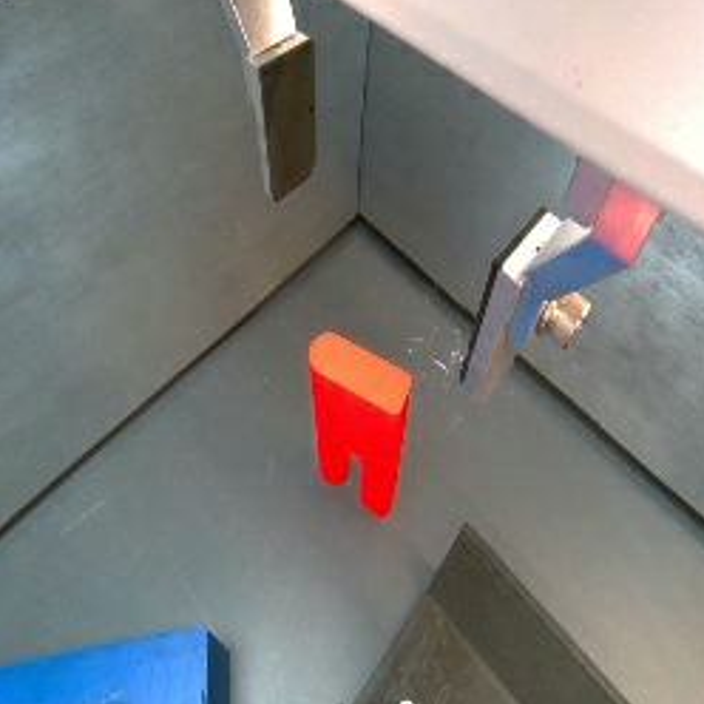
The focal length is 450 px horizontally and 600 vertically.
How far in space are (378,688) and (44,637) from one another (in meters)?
0.196

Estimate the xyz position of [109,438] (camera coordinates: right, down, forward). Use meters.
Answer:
(-0.173, 0.046, 0.313)

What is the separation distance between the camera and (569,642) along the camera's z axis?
222 millimetres

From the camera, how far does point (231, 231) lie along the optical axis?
1.133 ft

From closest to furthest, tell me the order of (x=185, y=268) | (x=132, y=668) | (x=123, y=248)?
(x=132, y=668) < (x=123, y=248) < (x=185, y=268)

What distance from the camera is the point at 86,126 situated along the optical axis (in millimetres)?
292

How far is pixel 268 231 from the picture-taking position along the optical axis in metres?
0.362

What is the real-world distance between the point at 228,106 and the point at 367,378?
0.724 feet

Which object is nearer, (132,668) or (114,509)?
(132,668)

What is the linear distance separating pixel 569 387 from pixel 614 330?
1.61 inches

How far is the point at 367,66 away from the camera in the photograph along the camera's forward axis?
0.405 metres

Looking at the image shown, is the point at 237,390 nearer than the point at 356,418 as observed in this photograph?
No

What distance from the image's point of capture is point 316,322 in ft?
1.187

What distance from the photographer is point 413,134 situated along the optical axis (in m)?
0.381

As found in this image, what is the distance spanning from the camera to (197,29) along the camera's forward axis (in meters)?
0.325

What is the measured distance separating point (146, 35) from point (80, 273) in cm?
13.4

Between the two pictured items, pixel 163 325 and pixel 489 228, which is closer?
pixel 163 325

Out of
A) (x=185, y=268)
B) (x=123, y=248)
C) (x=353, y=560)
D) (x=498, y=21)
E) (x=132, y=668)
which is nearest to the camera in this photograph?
(x=498, y=21)

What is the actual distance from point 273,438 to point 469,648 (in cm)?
15.9

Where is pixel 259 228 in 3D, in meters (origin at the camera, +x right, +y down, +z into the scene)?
(-0.074, -0.075, 0.358)

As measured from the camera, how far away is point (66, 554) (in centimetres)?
27.6

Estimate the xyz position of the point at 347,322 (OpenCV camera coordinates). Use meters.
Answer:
(-0.004, -0.018, 0.362)

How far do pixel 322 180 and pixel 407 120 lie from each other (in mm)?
83
